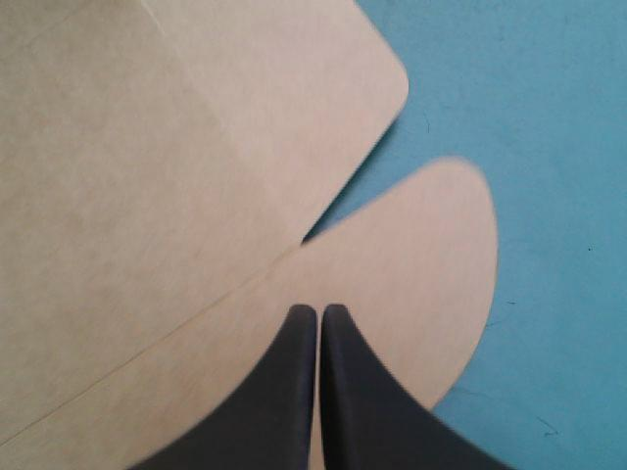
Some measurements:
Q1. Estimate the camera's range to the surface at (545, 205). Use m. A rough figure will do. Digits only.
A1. 0.27

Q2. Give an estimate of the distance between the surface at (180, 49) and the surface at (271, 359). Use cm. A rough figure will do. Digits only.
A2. 22

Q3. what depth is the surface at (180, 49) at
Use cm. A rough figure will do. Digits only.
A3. 27

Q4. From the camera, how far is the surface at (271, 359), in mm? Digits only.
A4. 91

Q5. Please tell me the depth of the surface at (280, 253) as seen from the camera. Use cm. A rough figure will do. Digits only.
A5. 24

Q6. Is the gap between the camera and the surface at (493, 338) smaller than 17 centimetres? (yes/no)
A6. no

